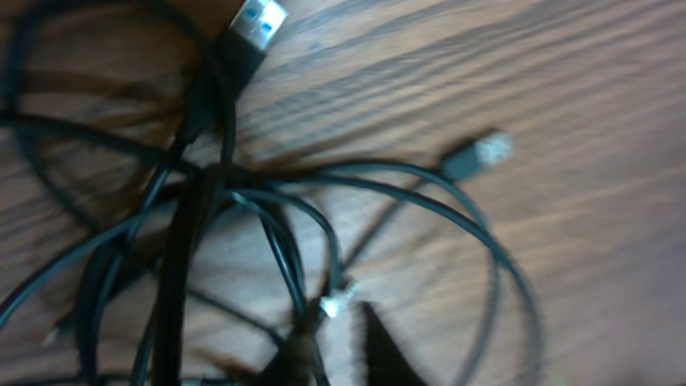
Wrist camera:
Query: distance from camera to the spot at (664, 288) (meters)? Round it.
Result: 0.27 meters.
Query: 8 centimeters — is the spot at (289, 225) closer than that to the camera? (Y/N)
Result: N.
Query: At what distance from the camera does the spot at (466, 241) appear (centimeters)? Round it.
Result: 18 centimeters.
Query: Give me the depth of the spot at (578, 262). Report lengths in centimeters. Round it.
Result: 22 centimeters.
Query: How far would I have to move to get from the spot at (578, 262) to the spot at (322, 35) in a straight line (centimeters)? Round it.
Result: 21 centimeters.
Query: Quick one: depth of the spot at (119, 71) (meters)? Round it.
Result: 0.10 meters.
